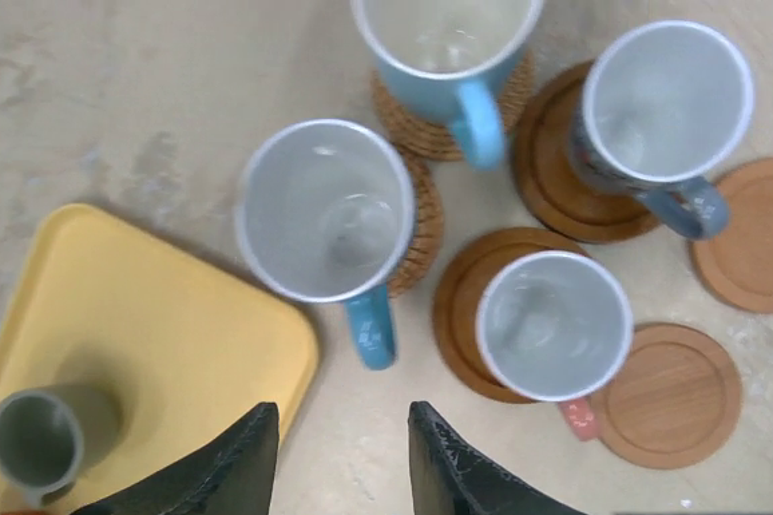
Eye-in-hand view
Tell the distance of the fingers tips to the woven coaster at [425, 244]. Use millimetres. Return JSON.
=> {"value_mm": 204}
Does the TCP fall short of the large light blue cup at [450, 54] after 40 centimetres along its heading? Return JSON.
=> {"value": false}
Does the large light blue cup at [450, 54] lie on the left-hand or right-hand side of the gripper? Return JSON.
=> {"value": "right"}
